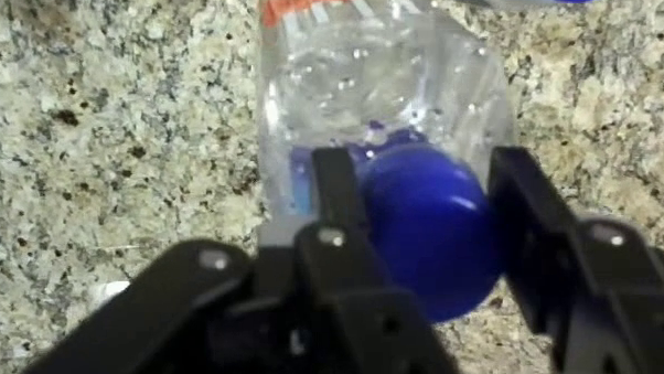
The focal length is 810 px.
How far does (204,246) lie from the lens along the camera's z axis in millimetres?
128

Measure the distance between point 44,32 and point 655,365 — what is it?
0.371m

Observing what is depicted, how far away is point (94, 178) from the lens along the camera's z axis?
0.444m

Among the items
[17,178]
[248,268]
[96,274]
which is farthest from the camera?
[96,274]

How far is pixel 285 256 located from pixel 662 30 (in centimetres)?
36.1

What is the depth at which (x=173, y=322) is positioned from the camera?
113 mm

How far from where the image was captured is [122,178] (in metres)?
0.446

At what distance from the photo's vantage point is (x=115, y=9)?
40.0 cm

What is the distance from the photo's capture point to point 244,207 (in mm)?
461

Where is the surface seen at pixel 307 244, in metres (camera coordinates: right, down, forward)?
(-0.004, 0.009, 0.126)

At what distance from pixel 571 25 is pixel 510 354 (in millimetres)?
189

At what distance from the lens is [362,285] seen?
0.113 meters

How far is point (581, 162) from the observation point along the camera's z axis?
0.463m

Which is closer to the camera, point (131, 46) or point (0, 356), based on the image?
point (131, 46)

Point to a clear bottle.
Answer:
(383, 83)

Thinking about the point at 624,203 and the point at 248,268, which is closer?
the point at 248,268

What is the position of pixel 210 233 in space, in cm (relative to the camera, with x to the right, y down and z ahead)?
(-7.1, 2.6, 46.7)

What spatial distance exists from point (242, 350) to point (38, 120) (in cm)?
34.2
